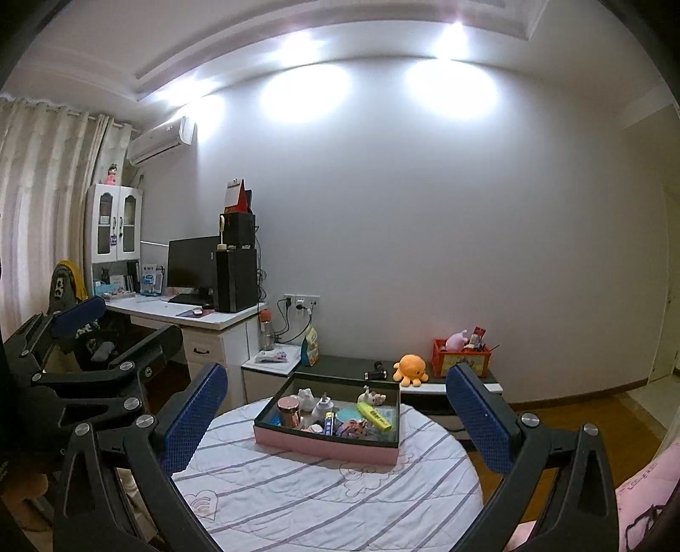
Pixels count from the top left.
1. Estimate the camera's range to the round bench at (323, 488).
About 0.34 meters.
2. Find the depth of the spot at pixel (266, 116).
About 1.54 meters.
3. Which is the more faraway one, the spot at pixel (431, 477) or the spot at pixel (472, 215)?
The spot at pixel (472, 215).
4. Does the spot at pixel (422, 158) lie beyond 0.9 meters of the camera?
Yes.
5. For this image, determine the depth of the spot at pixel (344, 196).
About 1.51 meters.
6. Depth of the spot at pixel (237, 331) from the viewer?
About 1.36 meters.
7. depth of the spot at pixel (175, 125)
About 1.55 meters.
